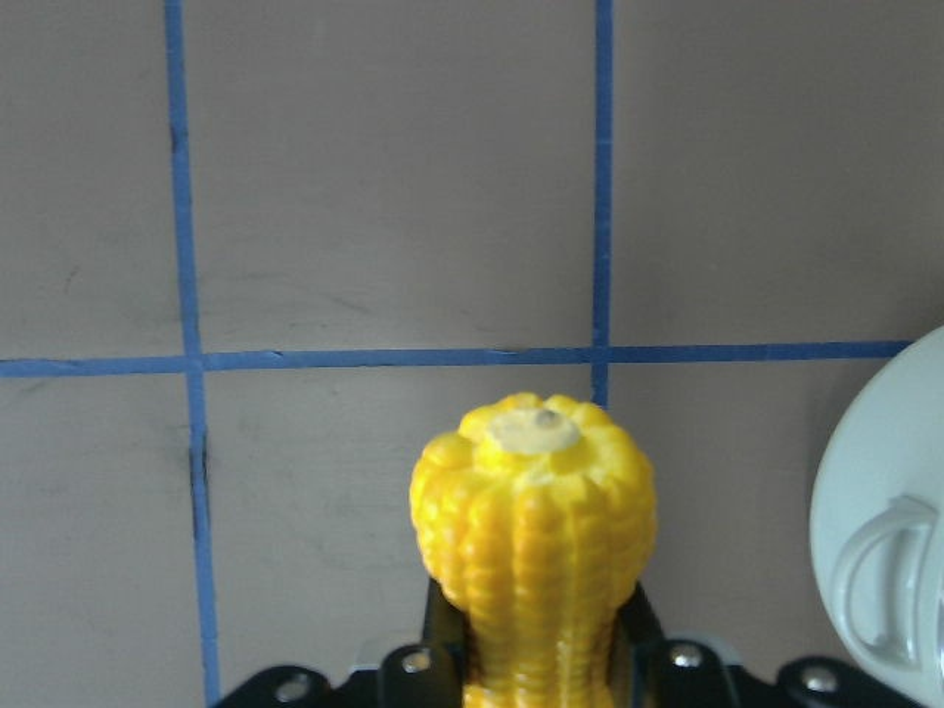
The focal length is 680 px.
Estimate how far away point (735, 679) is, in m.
0.11
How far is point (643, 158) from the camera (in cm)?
38.4
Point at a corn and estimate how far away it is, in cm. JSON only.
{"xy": [533, 500], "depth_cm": 12.2}
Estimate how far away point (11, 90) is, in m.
0.38
